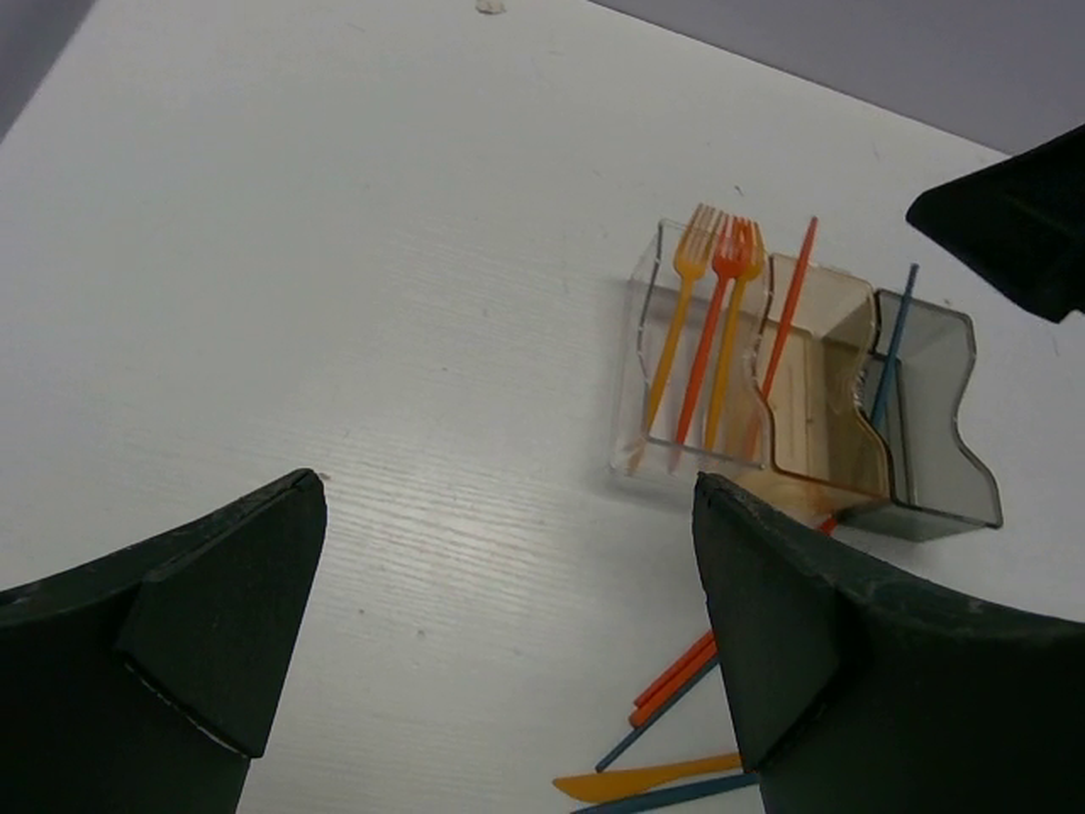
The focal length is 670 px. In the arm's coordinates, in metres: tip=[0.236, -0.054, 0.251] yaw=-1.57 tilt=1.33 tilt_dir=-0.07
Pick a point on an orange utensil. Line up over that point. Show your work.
Orange utensil: pixel (751, 258)
Going straight down, the gripper lands at: (399, 626)
Error right in the image ≈ 0.203 m
Error up in the image ≈ 0.233 m
Image right, in the arm's axes = (cos(yaw), sin(yaw)) = (cos(-1.57), sin(-1.57)) = (0.001, -1.000)
Image up, in the arm's axes = (-sin(yaw), cos(yaw)) = (1.000, 0.001)
Move = error right × image right + error up × image up = 0.203 × (0.001, -1.000) + 0.233 × (1.000, 0.001) = (0.233, -0.203) m
New position = tip + move = (0.236, -0.054) + (0.233, -0.203) = (0.469, -0.257) m
Distance to move = √(0.233² + (-0.203)²) = 0.309 m
Lined up already (within 0.02 m)? 0.309 ≥ 0.02, so no
